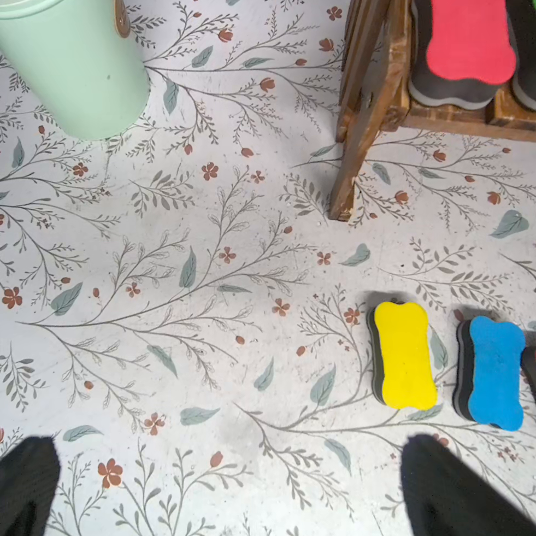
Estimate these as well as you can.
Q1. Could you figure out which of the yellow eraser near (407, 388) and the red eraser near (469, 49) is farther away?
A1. yellow eraser

